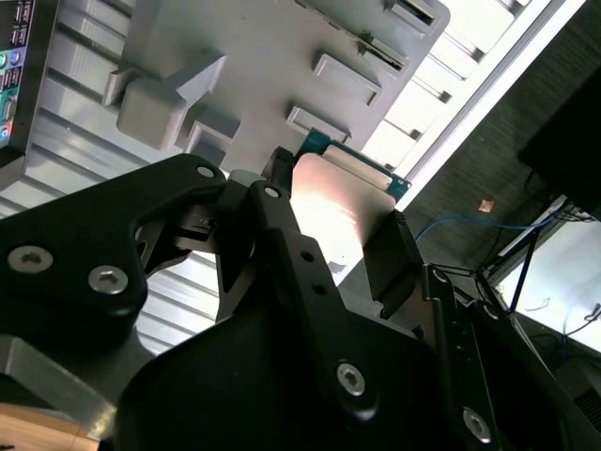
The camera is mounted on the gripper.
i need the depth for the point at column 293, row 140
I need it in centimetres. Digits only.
33.8
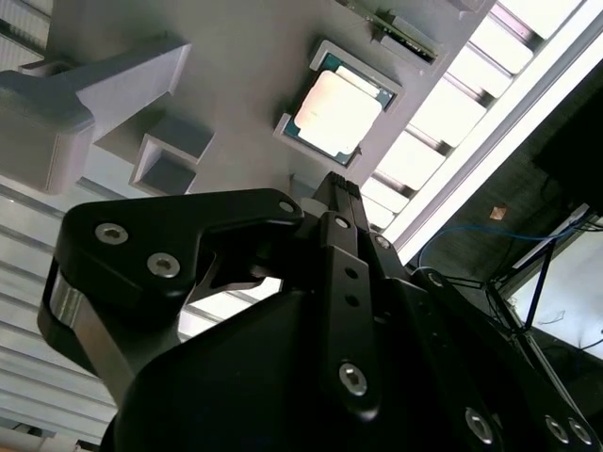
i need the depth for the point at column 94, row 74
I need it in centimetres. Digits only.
13.4
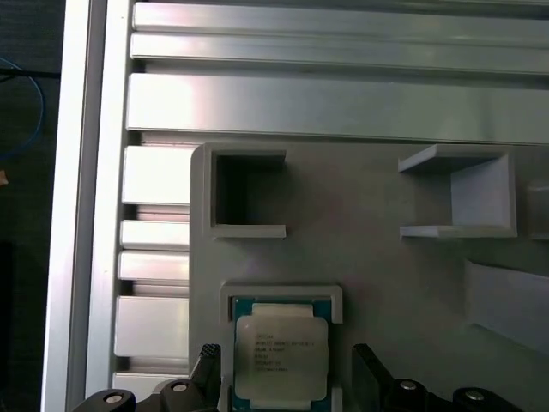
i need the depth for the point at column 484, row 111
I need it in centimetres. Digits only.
18.3
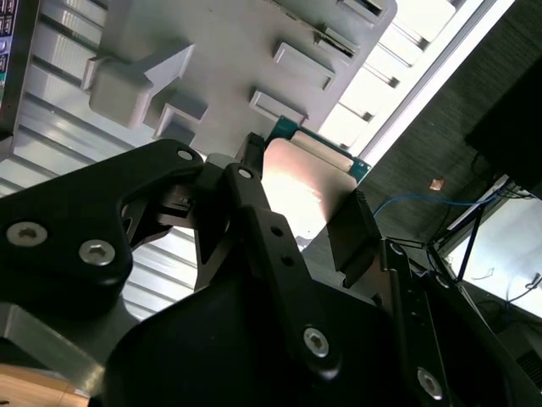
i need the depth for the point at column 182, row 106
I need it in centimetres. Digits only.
30.2
